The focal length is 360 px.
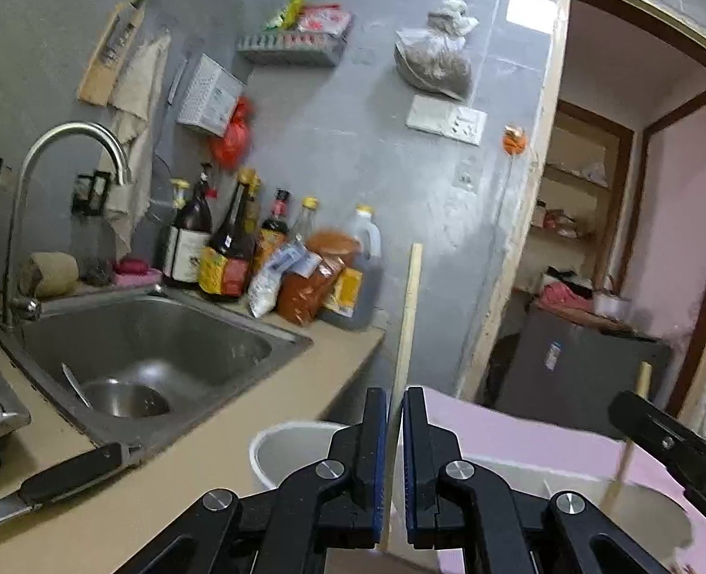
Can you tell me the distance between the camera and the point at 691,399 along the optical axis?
0.65 meters

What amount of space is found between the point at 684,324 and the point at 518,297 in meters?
1.05

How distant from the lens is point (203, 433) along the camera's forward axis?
0.925 feet

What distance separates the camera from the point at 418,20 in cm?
73.2

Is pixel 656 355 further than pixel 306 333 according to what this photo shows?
Yes

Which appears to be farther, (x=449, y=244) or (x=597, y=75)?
(x=597, y=75)

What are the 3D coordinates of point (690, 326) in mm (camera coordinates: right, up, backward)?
(1231, -128, -888)

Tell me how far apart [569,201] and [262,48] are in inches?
75.65

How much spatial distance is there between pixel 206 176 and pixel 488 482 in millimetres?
762

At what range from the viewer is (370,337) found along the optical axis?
734mm

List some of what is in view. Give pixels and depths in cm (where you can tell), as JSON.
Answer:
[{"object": "steel sink", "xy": [154, 344], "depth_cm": 59.9}, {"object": "white cup", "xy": [281, 448], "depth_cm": 12.1}, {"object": "pale wooden chopstick", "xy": [409, 315]}, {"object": "knife", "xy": [53, 483]}]

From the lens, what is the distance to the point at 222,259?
651 mm

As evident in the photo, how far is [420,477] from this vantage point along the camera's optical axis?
0.244 feet

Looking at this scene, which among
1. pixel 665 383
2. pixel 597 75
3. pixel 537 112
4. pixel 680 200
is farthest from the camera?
pixel 597 75

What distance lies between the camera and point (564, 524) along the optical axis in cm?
5.2

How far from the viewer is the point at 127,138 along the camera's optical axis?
513 millimetres

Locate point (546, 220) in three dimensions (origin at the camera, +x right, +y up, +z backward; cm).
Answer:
(112.1, 40.2, -188.2)

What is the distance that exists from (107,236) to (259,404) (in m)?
0.48
